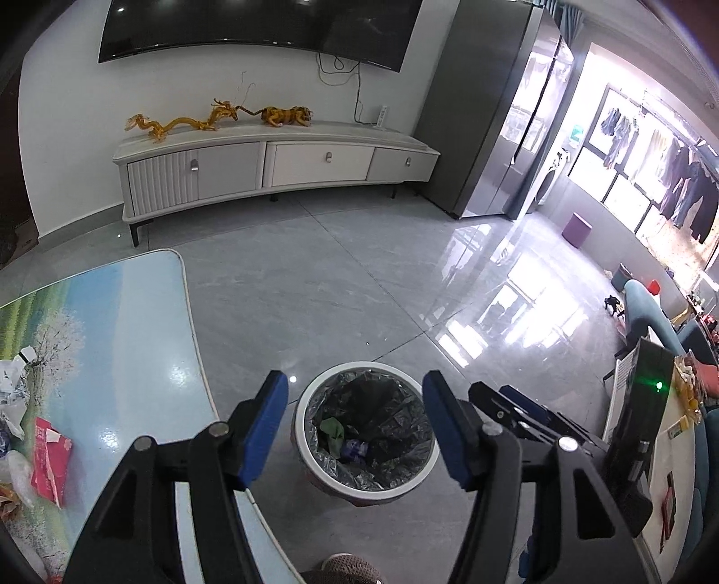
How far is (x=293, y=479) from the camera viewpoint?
1.752ft

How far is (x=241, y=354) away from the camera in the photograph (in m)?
0.72

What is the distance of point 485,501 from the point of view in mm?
48

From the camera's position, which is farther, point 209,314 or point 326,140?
point 326,140

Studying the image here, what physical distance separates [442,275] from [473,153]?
0.91m

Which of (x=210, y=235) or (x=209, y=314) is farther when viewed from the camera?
(x=210, y=235)

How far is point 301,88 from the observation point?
107.9 cm

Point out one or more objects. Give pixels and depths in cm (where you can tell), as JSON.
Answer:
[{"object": "small blue wrapper", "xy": [355, 447], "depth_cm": 52.2}, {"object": "white TV cabinet", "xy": [270, 166], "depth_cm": 106.8}, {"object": "grey fridge", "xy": [494, 112], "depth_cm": 121.3}, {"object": "white round trash bin", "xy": [315, 467], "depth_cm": 34.5}, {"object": "green scrap", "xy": [331, 431], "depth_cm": 53.8}, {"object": "pink packet", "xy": [50, 463]}]

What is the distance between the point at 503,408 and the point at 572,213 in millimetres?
4030

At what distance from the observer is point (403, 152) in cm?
144.2

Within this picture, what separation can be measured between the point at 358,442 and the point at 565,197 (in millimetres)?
3995

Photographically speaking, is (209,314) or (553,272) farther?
(553,272)

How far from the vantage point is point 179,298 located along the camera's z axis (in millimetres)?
251

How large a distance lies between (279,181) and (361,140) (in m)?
0.47

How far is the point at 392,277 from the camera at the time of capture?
1.14 m

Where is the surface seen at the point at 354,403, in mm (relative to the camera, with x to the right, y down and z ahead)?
(-3, 195, 511)

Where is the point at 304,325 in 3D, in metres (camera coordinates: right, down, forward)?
(-0.160, 0.068, 0.858)

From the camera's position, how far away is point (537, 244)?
2.07 m
